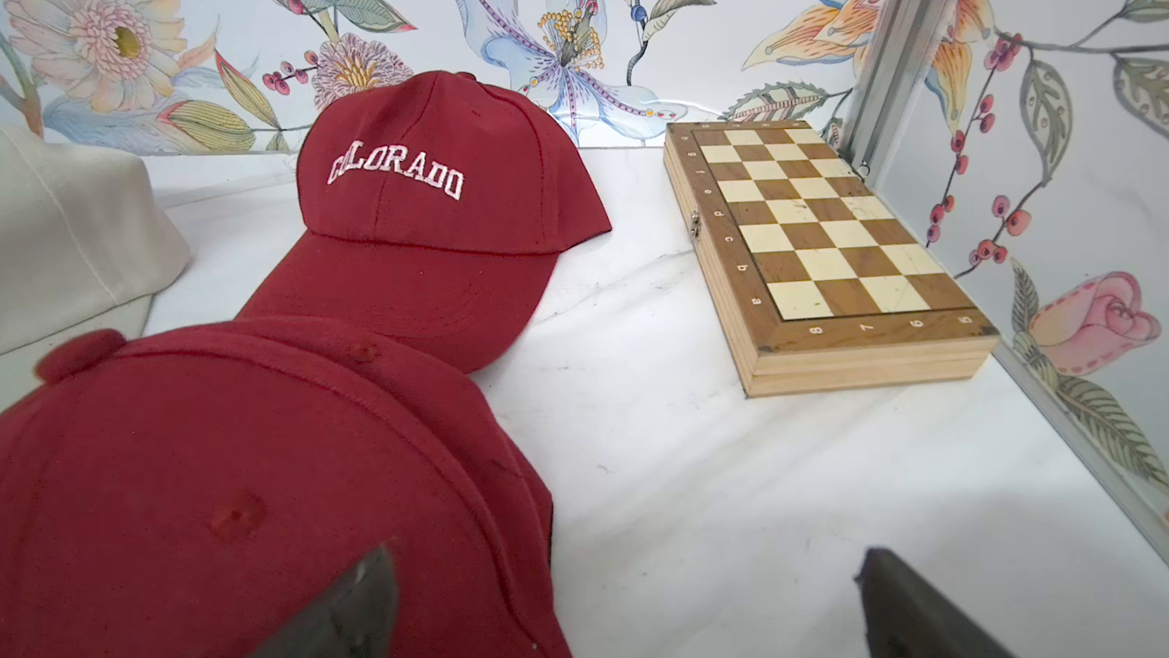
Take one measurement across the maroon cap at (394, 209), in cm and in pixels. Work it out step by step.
True size ≈ 15.9 cm
Endpoints: (297, 174), (552, 268)
Size in the image = sqrt((552 - 297)^2 + (268 - 174)^2) = 272 px
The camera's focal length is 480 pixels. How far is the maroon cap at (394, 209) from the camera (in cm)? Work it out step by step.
Distance from the camera = focal length * true size / size in the image = 480 * 15.9 / 272 = 28.1 cm
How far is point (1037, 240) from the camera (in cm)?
31.5
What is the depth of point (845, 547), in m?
0.18
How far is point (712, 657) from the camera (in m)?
0.16
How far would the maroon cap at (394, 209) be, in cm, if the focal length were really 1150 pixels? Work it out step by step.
Distance from the camera = focal length * true size / size in the image = 1150 * 15.9 / 272 = 67.2 cm
